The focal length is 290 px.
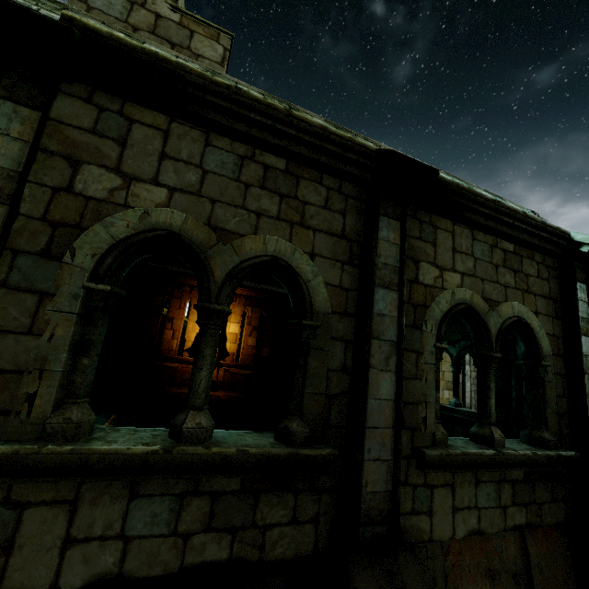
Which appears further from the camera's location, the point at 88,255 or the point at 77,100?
the point at 77,100

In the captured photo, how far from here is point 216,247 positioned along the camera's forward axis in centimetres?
287

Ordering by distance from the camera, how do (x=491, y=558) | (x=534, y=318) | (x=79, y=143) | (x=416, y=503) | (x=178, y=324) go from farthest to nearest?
(x=178, y=324) → (x=534, y=318) → (x=491, y=558) → (x=416, y=503) → (x=79, y=143)

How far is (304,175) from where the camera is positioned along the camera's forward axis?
3.38m

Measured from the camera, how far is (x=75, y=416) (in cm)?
226

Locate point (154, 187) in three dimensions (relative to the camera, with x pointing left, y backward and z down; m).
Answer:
(1.31, -2.75, -1.00)

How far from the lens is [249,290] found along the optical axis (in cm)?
1498

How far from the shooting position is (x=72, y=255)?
2.41m

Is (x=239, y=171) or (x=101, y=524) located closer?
(x=101, y=524)

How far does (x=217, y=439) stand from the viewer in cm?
271

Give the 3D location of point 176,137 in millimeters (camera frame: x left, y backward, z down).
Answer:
(1164, -2898, -1544)

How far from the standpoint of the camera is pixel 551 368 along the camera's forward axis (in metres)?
4.49

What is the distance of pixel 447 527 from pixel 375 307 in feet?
8.66

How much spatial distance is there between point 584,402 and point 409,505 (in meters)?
3.33

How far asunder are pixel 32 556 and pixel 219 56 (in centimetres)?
656

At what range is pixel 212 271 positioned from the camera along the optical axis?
2805 millimetres

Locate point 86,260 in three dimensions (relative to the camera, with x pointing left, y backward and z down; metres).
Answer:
(1.73, -2.44, -0.28)

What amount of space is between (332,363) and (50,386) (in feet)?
7.98

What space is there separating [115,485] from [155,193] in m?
2.46

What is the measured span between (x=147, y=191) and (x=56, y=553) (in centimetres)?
288

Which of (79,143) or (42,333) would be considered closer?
(42,333)

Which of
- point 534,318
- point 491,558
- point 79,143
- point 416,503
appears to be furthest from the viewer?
point 534,318

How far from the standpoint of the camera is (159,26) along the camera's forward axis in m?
4.66
